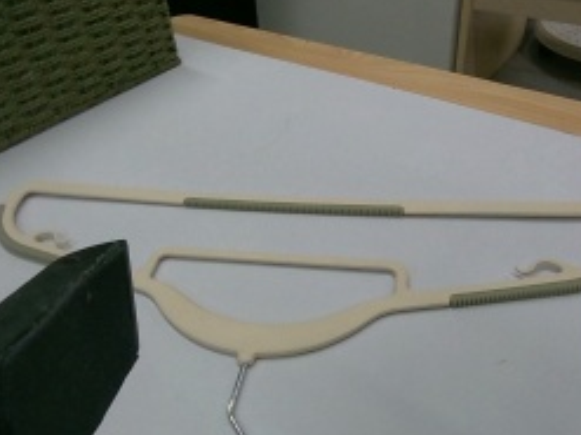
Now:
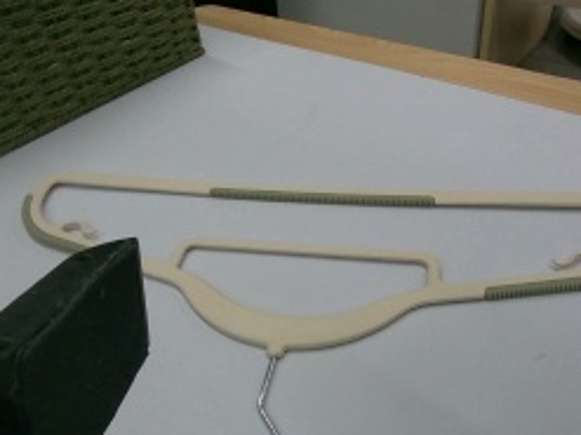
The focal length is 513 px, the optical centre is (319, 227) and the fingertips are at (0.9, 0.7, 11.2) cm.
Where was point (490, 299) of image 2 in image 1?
[455, 306]
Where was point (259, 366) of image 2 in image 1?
[229, 373]
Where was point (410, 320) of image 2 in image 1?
[378, 327]
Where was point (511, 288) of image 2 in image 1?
[476, 295]
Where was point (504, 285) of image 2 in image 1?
[469, 292]
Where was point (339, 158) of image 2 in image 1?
[312, 169]
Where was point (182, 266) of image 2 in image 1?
[155, 276]
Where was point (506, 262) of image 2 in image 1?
[472, 270]
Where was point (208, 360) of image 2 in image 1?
[179, 368]
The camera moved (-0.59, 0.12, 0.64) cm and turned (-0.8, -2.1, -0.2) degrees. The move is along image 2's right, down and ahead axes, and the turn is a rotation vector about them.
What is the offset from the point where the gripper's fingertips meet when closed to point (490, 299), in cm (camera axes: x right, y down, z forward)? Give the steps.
Same point in image 1: (455, 306)
Lens distortion: small
Corrected for the turn = (455, 306) rotated by (0.8, 2.1, 0.2) degrees = (475, 300)
Parallax in x = 475 - 490 = -15 px
Pixels from centre = 475 - 319 = 156 px
Depth = (focal length × move right - pixels from centre × move ahead) / parallax = (513 × (-0.59) - 156 × 0.64) / (-15) = (-302.67 - 99.84) / (-15) = -402.51 / (-15) = 26.8 cm
Right of the camera = (x - centre x) × depth / focal length = (490 - 319) × 26.8 / 513 = 8.9 cm
Down from the camera = (y - centre y) × depth / focal length = (299 - 227) × 26.8 / 513 = 3.8 cm
Offset = (right, down, depth) - fingertips = (8.9, 3.8, 26.8) - (0.9, 0.7, 11.2) = (8.0, 3.1, 15.6) cm
Between the fingers? no
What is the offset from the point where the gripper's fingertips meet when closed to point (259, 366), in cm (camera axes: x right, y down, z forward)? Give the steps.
Same point in image 1: (229, 373)
Lens distortion: small
Corrected for the turn = (229, 373) rotated by (0.8, 2.1, 0.2) degrees = (248, 364)
Parallax in x = 248 - 259 = -11 px
Pixels from centre = 248 - 319 = -71 px
Depth = (focal length × move right - pixels from centre × move ahead) / parallax = (513 × (-0.59) - (-71) × 0.64) / (-11) = (-302.67 - (-45.44)) / (-11) = -257.23 / (-11) = 23.4 cm
Right of the camera = (x - centre x) × depth / focal length = (259 - 319) × 23.4 / 513 = -2.7 cm
Down from the camera = (y - centre y) × depth / focal length = (366 - 227) × 23.4 / 513 = 6.3 cm
Offset = (right, down, depth) - fingertips = (-2.7, 6.3, 23.4) - (0.9, 0.7, 11.2) = (-3.6, 5.6, 12.2) cm
Between the fingers? no
